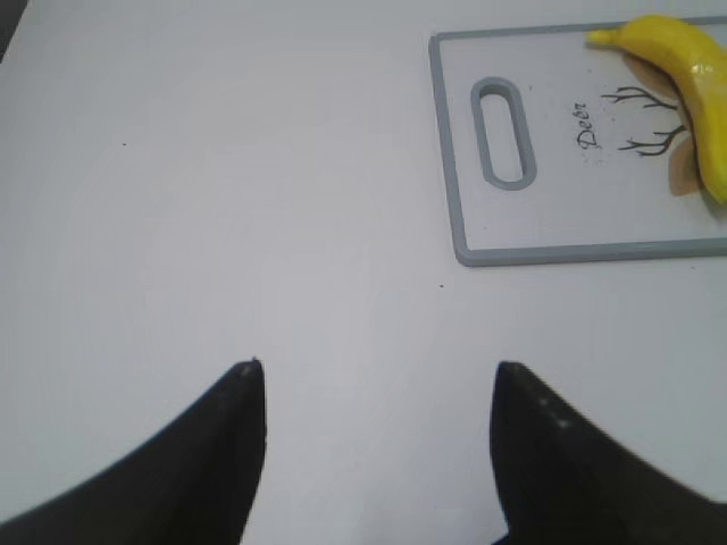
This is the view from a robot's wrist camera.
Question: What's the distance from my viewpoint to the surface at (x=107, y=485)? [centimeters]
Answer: 7.5 cm or so.

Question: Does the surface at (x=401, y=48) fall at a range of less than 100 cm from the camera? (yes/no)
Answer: Yes.

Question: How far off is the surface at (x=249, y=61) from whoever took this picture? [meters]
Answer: Around 0.490 m.

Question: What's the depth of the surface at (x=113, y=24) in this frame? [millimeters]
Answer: About 518 mm from the camera.

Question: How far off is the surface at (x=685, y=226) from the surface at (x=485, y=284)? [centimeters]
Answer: About 14.5 cm, straight-line.

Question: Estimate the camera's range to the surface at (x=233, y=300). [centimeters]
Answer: It's roughly 38.2 cm from the lens.

